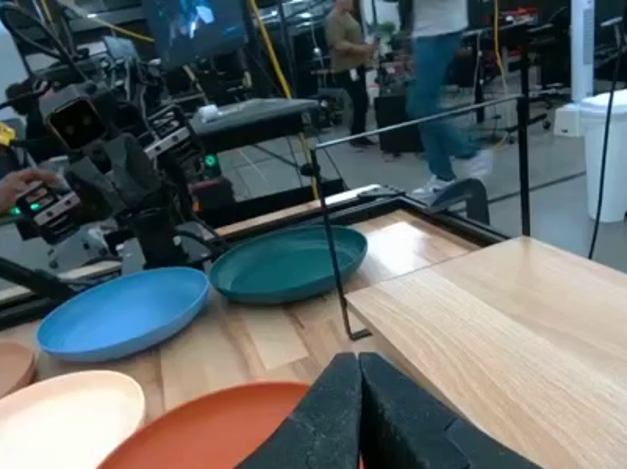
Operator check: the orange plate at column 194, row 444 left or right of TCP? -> Going by the photo, left.
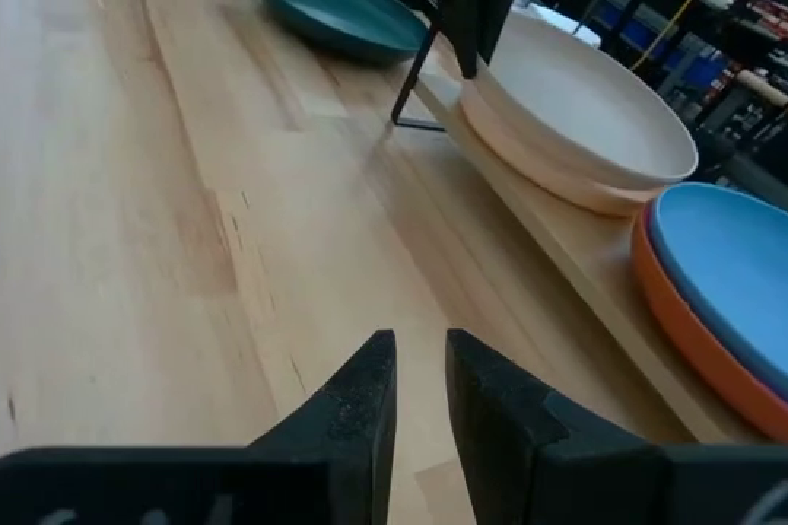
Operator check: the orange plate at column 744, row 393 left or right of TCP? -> Going by the photo, right.
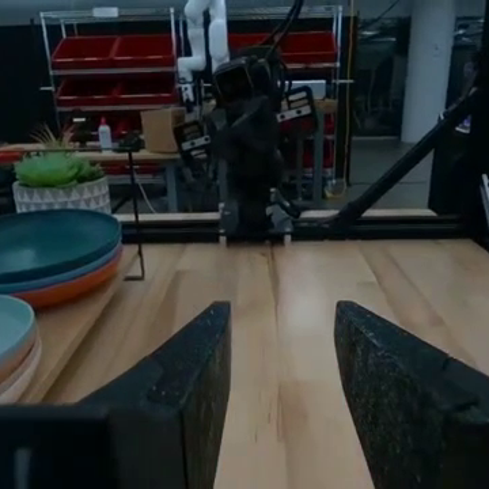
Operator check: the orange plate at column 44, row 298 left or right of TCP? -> Going by the photo, left.
